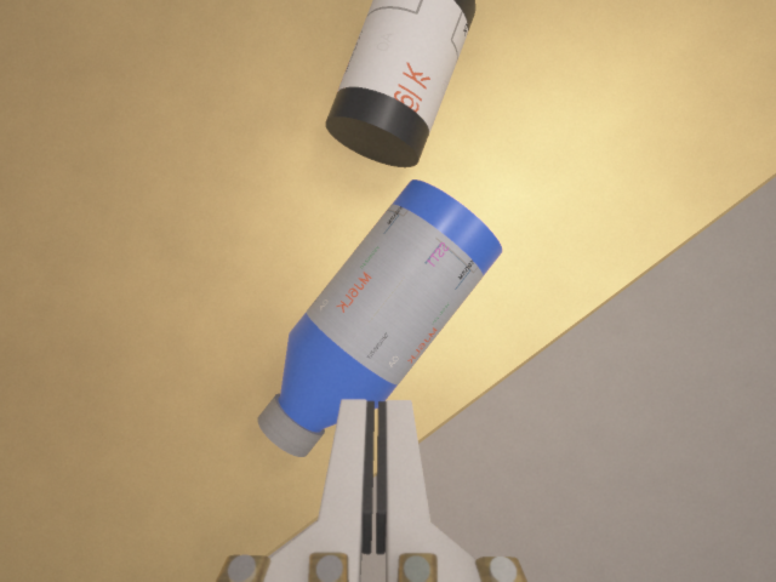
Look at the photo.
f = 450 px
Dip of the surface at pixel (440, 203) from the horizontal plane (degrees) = 16
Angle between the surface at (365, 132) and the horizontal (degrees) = 90
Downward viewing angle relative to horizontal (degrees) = 86
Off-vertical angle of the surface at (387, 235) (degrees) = 51
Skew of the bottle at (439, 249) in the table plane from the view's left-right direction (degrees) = 52
